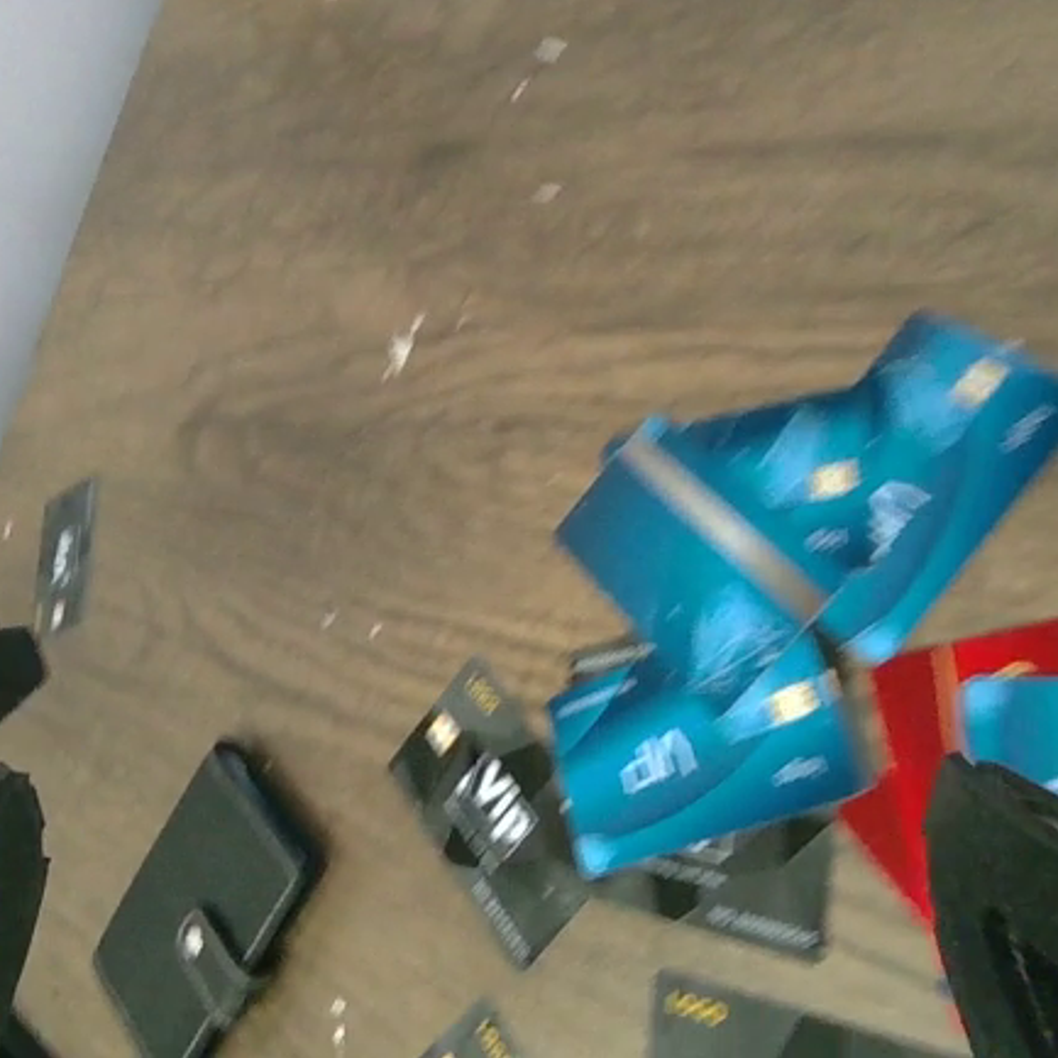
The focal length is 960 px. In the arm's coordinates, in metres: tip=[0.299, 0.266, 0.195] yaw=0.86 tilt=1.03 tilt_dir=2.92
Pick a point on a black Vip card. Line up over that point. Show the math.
Black Vip card: pixel (475, 770)
Where the gripper would land: (950, 866)
Error right in the picture: about -0.142 m
Error up in the picture: about 0.033 m
Picture right, in the arm's axes = (cos(yaw), sin(yaw)) = (cos(0.86), sin(0.86)) = (0.652, 0.758)
Picture up, in the arm's axes = (-sin(yaw), cos(yaw)) = (-0.758, 0.652)
Move = error right * picture right + error up * picture up = -0.142 * (0.652, 0.758) + 0.033 * (-0.758, 0.652) = (-0.118, -0.086) m
Target = tip + move = (0.299, 0.266) + (-0.118, -0.086) = (0.181, 0.180) m
Length of the move = sqrt((-0.118)^2 + (-0.086)^2) = 0.146 m
Lined up already (within 0.02 m)? 0.146 >= 0.02, so no
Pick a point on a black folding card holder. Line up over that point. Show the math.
Black folding card holder: pixel (186, 954)
Where the gripper would land: (950, 866)
Error right in the picture: about -0.265 m
Error up in the picture: about -0.026 m
Picture right, in the arm's axes = (cos(yaw), sin(yaw)) = (cos(0.86), sin(0.86)) = (0.652, 0.758)
Picture up, in the arm's axes = (-sin(yaw), cos(yaw)) = (-0.758, 0.652)
Move = error right * picture right + error up * picture up = -0.265 * (0.652, 0.758) + (-0.026) * (-0.758, 0.652) = (-0.153, -0.218) m
Target = tip + move = (0.299, 0.266) + (-0.153, -0.218) = (0.146, 0.048) m
Length of the move = sqrt((-0.153)^2 + (-0.218)^2) = 0.266 m
Lined up already (within 0.02 m)? 0.266 >= 0.02, so no
